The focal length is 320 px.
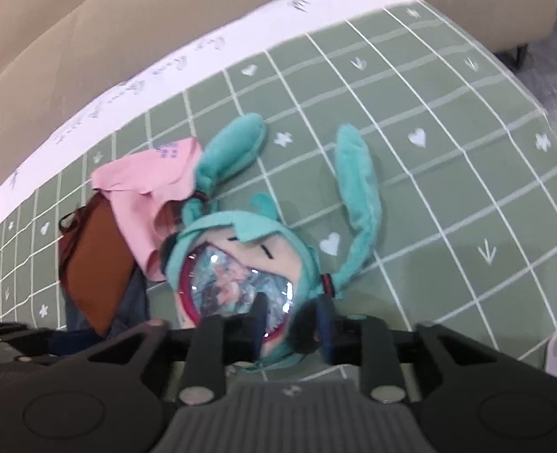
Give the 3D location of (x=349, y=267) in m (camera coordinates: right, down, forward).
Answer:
(0.043, 0.025, 0.192)

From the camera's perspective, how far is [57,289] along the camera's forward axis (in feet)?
0.879

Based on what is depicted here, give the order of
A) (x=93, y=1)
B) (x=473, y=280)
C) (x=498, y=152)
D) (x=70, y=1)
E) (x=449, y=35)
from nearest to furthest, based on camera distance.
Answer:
(x=473, y=280)
(x=498, y=152)
(x=449, y=35)
(x=93, y=1)
(x=70, y=1)

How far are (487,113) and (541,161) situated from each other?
0.059m

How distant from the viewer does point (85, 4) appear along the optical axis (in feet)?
1.996

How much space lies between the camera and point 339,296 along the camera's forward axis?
198mm

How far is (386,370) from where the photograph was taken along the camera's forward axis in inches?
2.51

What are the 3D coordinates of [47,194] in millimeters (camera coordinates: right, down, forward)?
(-285, -38, 328)

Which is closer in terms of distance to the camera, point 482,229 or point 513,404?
point 513,404

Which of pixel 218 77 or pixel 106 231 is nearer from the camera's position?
pixel 106 231

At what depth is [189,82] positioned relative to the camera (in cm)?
31.7

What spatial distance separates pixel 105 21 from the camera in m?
0.479

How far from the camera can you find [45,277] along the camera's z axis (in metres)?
0.279

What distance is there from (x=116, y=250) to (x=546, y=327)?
32.1 centimetres

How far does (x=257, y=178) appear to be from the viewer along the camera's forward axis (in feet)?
0.809

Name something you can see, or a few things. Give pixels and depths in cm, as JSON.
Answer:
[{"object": "checked cloth", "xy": [450, 214], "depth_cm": 19.6}, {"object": "teal plush", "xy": [250, 261], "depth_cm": 19.0}]

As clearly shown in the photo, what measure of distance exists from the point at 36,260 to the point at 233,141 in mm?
265

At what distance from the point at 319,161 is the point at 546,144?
188 millimetres
